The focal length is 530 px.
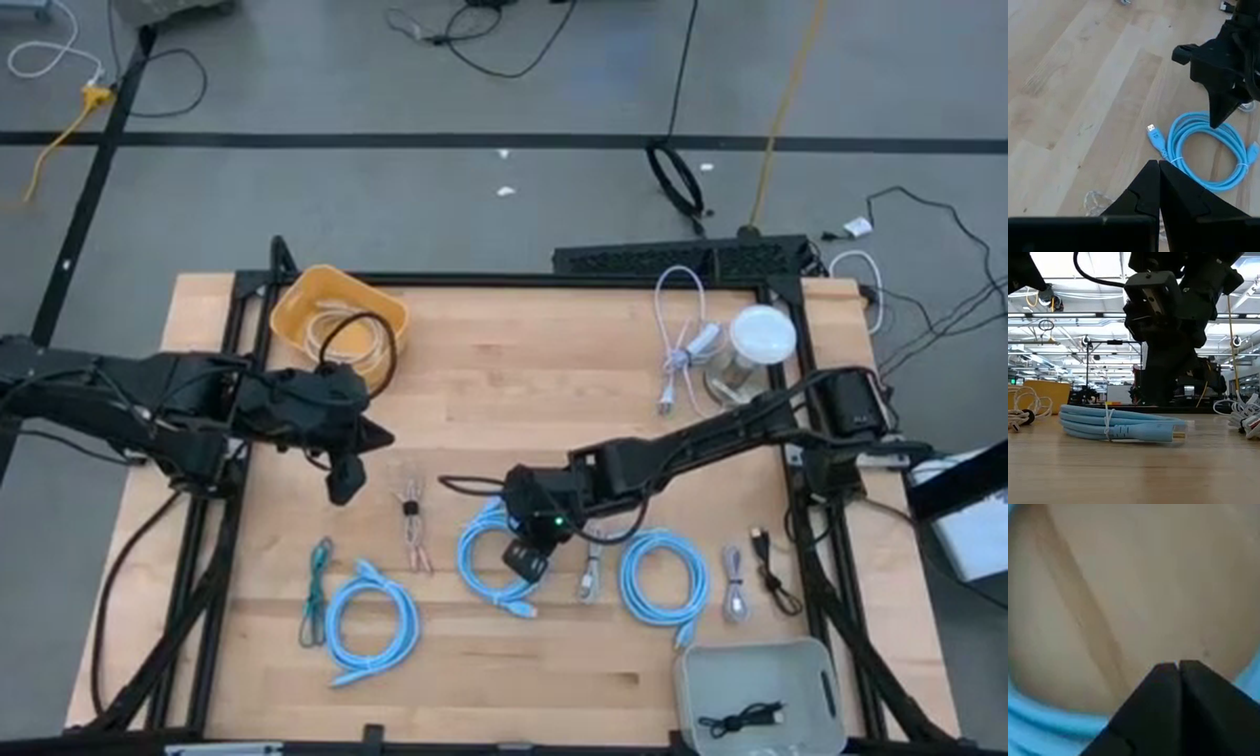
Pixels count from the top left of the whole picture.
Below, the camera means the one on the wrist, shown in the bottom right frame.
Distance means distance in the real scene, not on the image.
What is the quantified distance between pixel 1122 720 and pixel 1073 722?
7.9 centimetres

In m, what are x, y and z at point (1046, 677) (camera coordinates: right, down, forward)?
(-0.028, 0.015, 0.172)

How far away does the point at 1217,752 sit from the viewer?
7.6 centimetres

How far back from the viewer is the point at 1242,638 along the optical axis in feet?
0.47

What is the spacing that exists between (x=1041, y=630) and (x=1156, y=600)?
0.04 m

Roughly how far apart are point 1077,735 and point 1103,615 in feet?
0.12

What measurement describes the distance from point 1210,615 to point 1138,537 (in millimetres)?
31

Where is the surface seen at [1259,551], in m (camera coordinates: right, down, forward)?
(0.033, -0.021, 0.140)

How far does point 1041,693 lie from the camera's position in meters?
0.17

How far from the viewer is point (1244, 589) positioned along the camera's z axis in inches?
5.60

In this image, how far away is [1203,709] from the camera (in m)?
0.08

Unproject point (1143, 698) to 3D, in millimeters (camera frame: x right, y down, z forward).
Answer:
(2, 11, 86)

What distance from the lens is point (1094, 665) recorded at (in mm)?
164

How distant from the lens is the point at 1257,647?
5.62 inches

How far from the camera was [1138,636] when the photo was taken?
0.16m

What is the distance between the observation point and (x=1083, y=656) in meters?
0.17

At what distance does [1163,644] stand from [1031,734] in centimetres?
4.6
